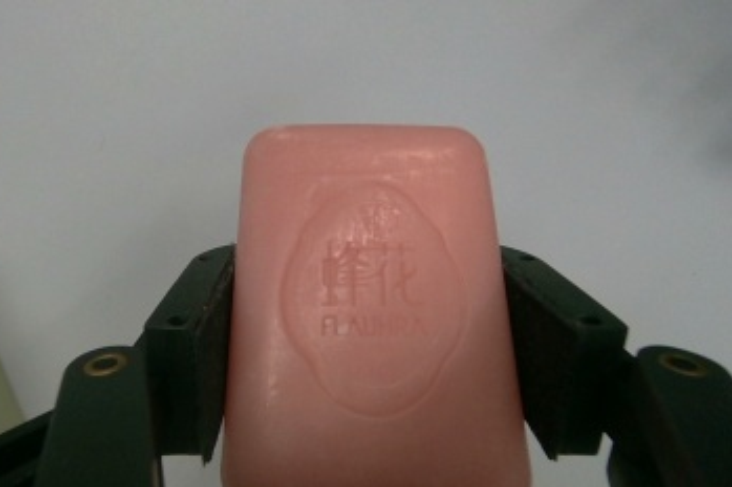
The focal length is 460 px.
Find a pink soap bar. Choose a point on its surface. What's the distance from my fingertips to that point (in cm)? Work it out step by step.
Where the fingertips would meet: pixel (351, 282), depth: about 11.4 cm
Pink soap bar: pixel (376, 414), depth: about 6.8 cm
Forward = object depth - fingertip depth = 6.8 - 11.4 = -4.6 cm
Right of the fingertips: about 0.0 cm
Down from the fingertips: about 1.7 cm
Distance = sqrt(forward^2 + right^2 + down^2) = sqrt((-4.6)^2 + 0.0^2 + 1.7^2) = 4.9 cm
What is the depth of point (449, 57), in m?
0.226
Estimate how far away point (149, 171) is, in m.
0.196
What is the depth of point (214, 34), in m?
0.232
